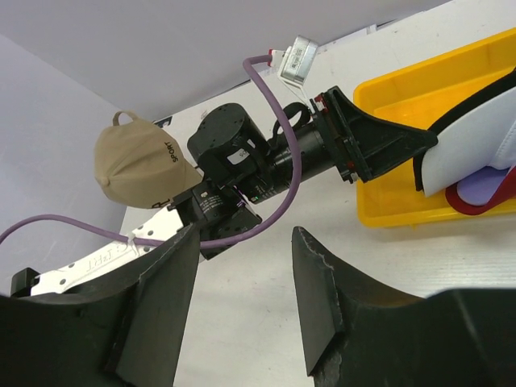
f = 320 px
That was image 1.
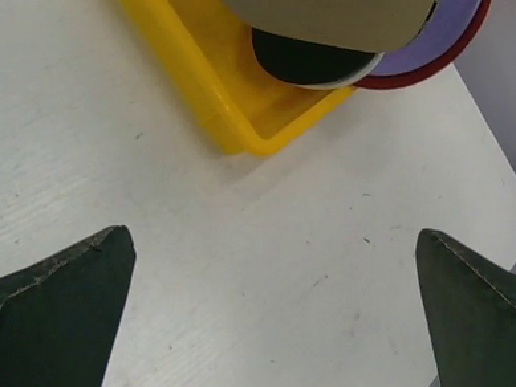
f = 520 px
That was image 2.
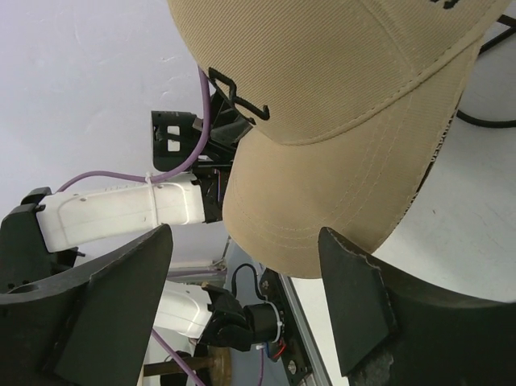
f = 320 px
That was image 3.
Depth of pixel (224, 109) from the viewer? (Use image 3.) It's about 29.0 cm away.
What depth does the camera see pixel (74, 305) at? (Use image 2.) It's about 11.6 cm away.
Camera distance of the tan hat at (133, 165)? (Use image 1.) Looks like 57.9 cm.
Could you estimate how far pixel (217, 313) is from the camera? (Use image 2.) It's 40.6 cm away.
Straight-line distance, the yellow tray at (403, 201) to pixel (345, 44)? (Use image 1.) Approximately 38.3 cm.
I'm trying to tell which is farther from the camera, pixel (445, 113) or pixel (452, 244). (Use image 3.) Pixel (452, 244), by depth.
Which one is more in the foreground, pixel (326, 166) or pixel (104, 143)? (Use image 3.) That would be pixel (326, 166).
